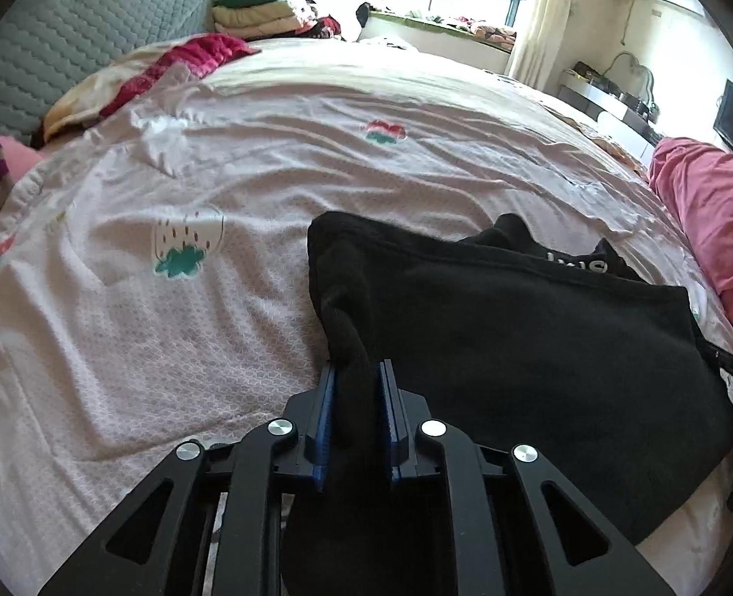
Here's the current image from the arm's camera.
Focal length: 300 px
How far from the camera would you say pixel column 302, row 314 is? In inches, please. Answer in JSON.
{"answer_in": 6.1}
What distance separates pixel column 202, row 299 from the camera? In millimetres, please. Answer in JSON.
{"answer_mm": 157}
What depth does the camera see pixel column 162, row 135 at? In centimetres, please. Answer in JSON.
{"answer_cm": 26.2}
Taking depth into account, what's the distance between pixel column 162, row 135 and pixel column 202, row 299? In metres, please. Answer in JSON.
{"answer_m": 0.269}
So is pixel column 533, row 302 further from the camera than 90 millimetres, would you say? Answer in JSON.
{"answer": true}
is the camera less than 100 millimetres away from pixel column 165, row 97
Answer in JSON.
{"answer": false}
